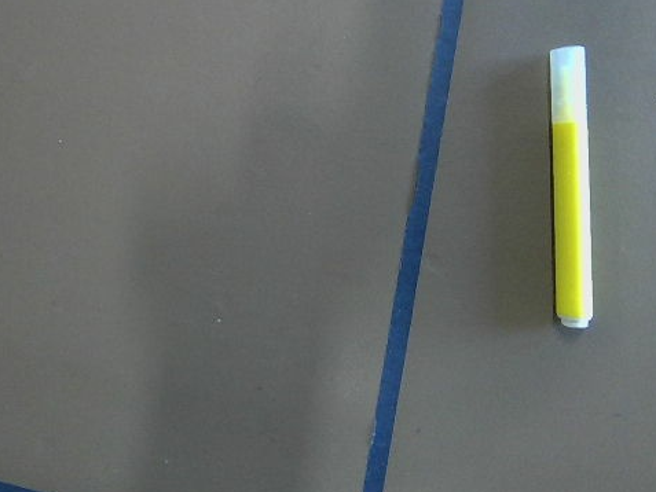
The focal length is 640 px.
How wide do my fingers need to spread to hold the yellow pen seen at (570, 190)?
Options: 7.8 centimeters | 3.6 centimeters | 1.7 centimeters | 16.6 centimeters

1.7 centimeters

